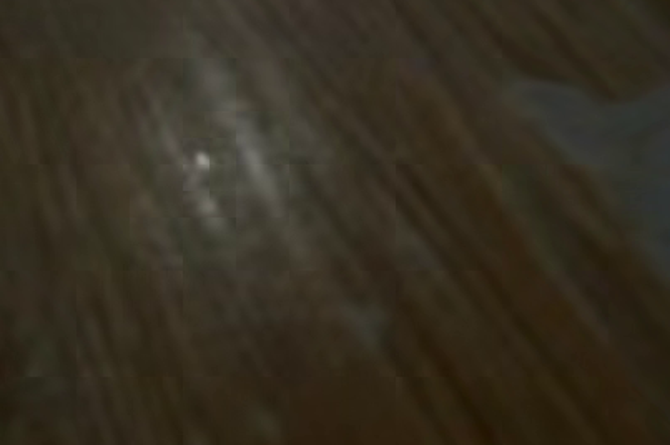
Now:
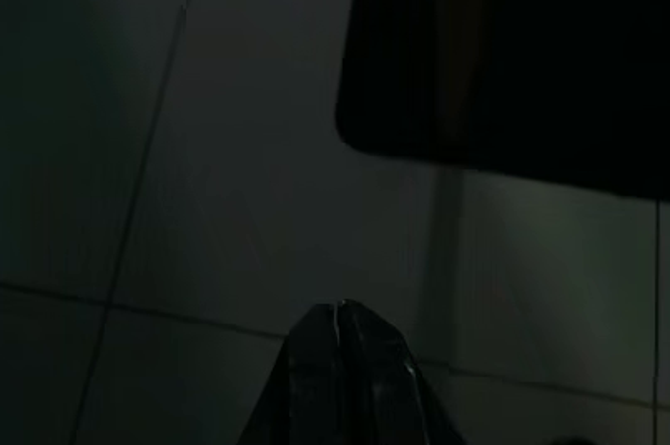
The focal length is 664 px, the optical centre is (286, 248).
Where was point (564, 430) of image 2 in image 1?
out of view
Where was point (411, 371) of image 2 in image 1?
on the gripper
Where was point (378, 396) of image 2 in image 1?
on the gripper
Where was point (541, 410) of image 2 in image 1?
out of view
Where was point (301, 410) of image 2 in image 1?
on the gripper
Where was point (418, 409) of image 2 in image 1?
on the gripper
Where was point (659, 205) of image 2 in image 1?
out of view
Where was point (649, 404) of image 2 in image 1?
out of view
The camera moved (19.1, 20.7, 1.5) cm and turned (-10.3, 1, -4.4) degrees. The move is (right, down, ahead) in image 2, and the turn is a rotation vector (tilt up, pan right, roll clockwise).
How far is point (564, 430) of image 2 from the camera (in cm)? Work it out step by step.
In image 1: out of view, so can't triangulate
Depth by eye ≈ 70.9 cm
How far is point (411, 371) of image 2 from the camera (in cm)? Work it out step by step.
In image 1: it moves with the camera, so can't triangulate
Depth by eye ≈ 8.7 cm
